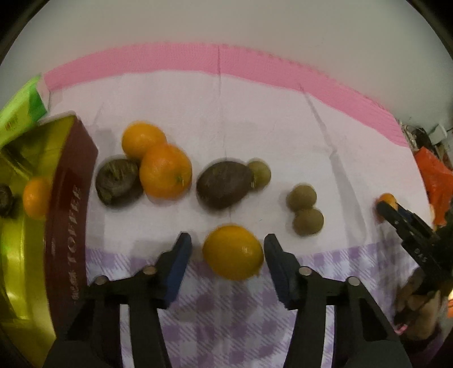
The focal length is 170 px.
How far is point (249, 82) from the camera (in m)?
0.21
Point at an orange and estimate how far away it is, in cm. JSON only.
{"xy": [166, 168], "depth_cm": 10.7}
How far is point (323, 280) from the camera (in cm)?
6.7
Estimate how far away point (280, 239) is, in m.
0.13
